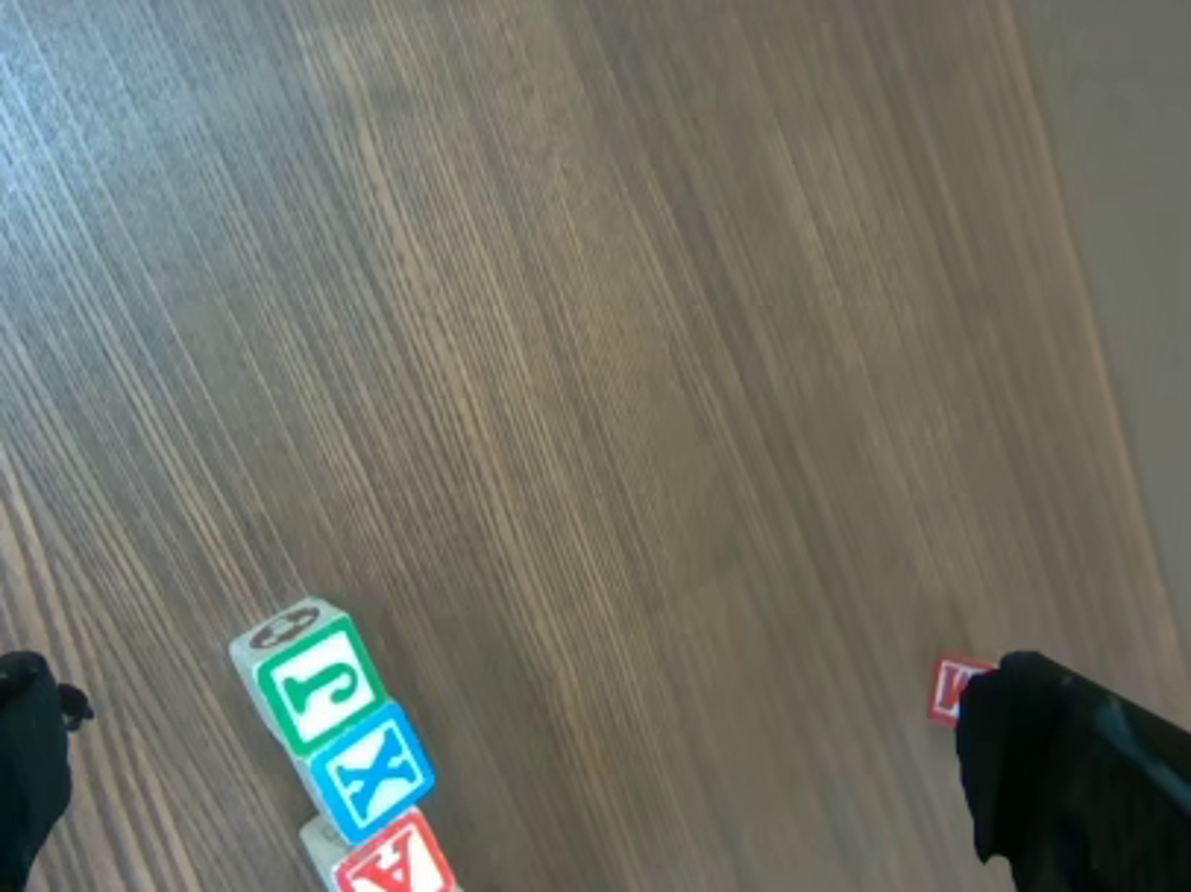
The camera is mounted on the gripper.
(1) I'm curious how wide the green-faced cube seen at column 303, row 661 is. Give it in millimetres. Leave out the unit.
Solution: 32
